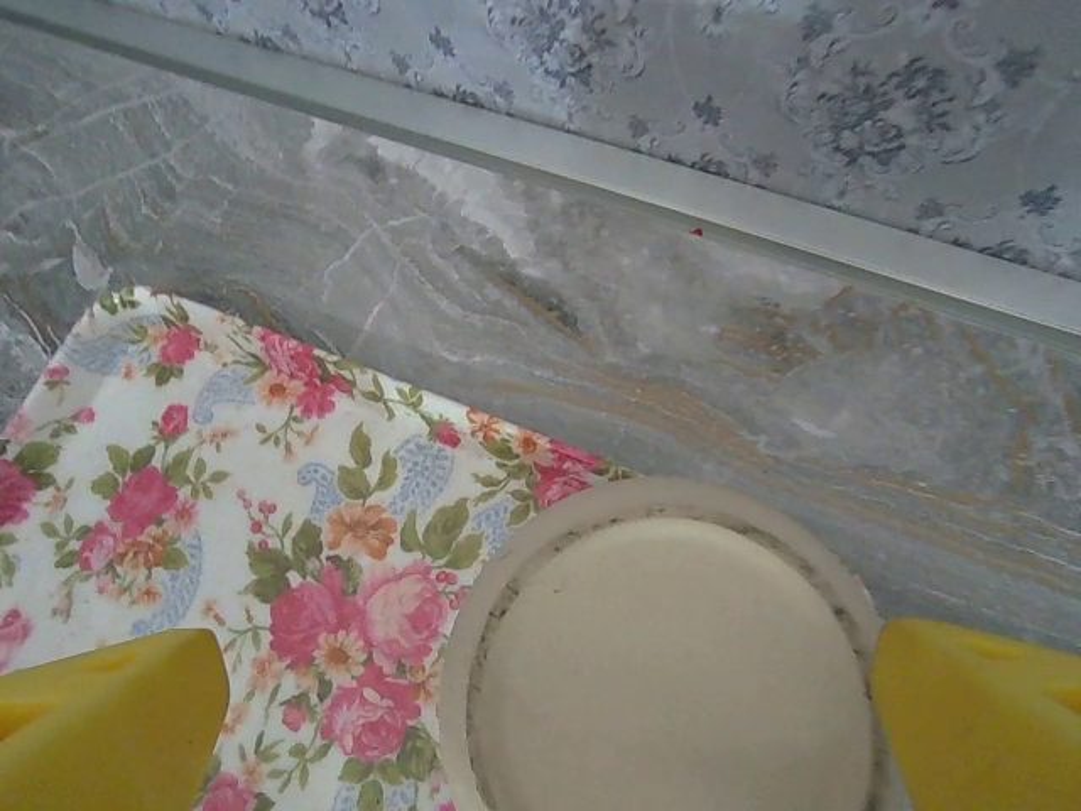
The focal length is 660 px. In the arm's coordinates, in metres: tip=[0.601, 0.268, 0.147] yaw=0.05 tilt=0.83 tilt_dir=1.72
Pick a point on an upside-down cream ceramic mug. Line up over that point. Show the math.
Upside-down cream ceramic mug: pixel (676, 678)
Going straight down, the gripper lands at: (563, 658)
Gap right in the picture ~ 0.019 m
Gap up in the picture ~ -0.004 m
Picture right, in the arm's axes = (cos(yaw), sin(yaw)) = (cos(0.05), sin(0.05)) = (0.999, 0.050)
Picture up, in the arm's axes = (-sin(yaw), cos(yaw)) = (-0.050, 0.999)
Move = gap right * picture right + gap up * picture up = 0.019 * (0.999, 0.050) + (-0.004) * (-0.050, 0.999) = (0.019, -0.003) m
Goal = tip + move = (0.601, 0.268) + (0.019, -0.003) = (0.620, 0.265) m
Distance to move = sqrt(0.019**2 + (-0.003)**2) = 0.019 m
Lined up before the move (within 0.02 m)? 0.019 < 0.02, so yes
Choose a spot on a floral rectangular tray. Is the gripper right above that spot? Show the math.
Floral rectangular tray: pixel (205, 458)
Going straight down, the gripper lands at: (563, 658)
Gap right in the picture ~ -0.139 m
Gap up in the picture ~ 0.072 m
Picture right, in the arm's axes = (cos(yaw), sin(yaw)) = (cos(0.05), sin(0.05)) = (0.999, 0.050)
Picture up, in the arm's axes = (-sin(yaw), cos(yaw)) = (-0.050, 0.999)
Move = gap right * picture right + gap up * picture up = -0.139 * (0.999, 0.050) + 0.072 * (-0.050, 0.999) = (-0.142, 0.065) m
Goal = tip + move = (0.601, 0.268) + (-0.142, 0.065) = (0.459, 0.333) m
Distance to move = sqrt((-0.142)**2 + 0.065**2) = 0.156 m
Lined up (within 0.02 m)? 0.156 >= 0.02, so no
